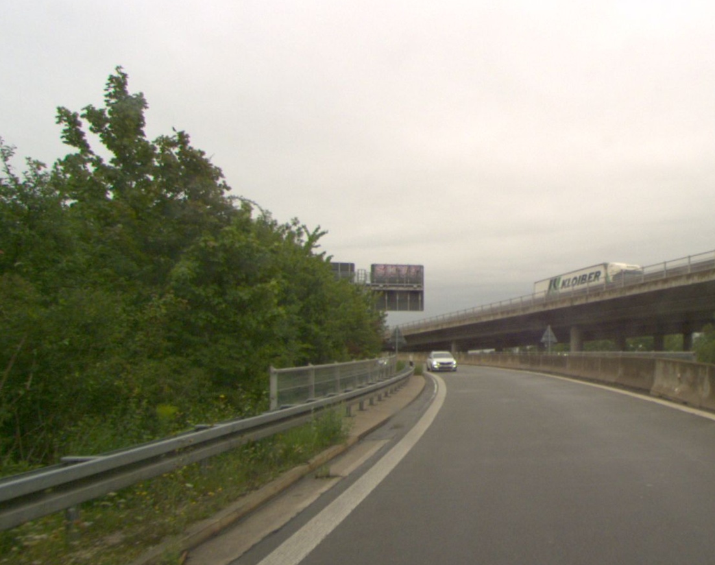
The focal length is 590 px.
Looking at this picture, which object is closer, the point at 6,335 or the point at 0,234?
the point at 6,335

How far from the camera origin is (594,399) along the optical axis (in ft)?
54.1

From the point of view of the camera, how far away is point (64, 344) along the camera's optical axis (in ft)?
28.7

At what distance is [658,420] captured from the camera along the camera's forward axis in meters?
11.2

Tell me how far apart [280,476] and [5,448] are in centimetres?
308

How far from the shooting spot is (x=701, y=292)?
34.7 meters

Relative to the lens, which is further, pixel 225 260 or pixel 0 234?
pixel 225 260

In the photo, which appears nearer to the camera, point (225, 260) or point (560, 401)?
point (225, 260)

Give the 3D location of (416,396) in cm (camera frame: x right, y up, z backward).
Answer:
(201, -381, -1994)

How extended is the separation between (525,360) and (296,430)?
3227 cm

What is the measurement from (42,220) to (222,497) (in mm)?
8271

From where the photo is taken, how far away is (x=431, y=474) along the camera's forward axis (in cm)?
796

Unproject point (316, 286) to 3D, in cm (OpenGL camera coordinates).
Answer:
(-151, -24, -2928)

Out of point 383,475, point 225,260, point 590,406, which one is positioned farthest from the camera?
point 590,406

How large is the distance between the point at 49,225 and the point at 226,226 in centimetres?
325

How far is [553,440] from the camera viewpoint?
9973mm

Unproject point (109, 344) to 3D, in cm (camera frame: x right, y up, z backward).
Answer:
(-313, -91, -941)

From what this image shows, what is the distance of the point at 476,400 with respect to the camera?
60.3 ft

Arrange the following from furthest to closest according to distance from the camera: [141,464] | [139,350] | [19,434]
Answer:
[139,350], [19,434], [141,464]

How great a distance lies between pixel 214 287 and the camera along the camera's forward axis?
14.7 m

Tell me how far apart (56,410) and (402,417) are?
8109 mm

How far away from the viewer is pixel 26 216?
13258mm

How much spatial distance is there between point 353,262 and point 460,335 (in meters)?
27.2
